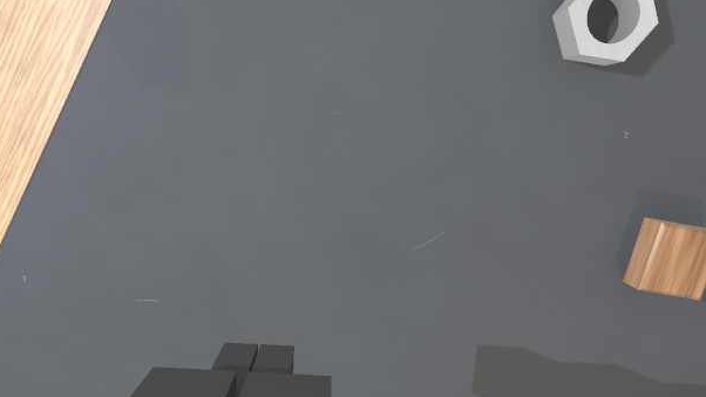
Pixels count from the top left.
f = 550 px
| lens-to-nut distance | 223 mm. |
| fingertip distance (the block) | 198 mm. |
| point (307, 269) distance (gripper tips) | 109 mm. |
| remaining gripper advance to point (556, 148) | 109 mm. |
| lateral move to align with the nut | 138 mm right. |
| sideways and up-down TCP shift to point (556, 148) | 123 mm right, 64 mm up. |
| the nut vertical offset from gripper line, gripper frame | 107 mm up. |
